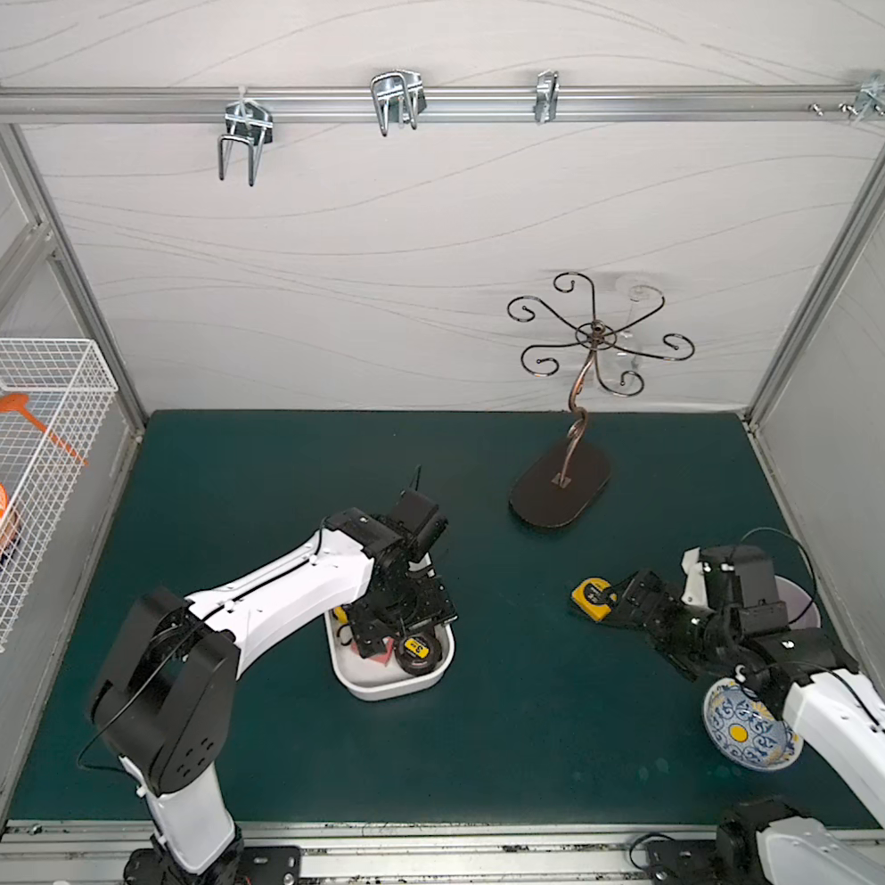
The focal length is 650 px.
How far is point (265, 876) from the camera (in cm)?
74.6
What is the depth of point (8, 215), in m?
0.885
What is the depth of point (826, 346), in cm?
109.6
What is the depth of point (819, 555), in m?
1.098
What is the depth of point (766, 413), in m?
1.245
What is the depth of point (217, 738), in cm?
48.5
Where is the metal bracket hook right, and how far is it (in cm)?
(872, 95), 78.3 cm
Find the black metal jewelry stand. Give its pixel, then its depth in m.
(561, 488), 1.110 m
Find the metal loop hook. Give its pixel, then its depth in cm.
(398, 94), 78.2 cm
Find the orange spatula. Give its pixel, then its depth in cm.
(8, 401), 79.6 cm
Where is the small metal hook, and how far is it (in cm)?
(546, 97), 80.0 cm
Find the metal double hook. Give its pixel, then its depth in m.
(248, 119), 0.796 m
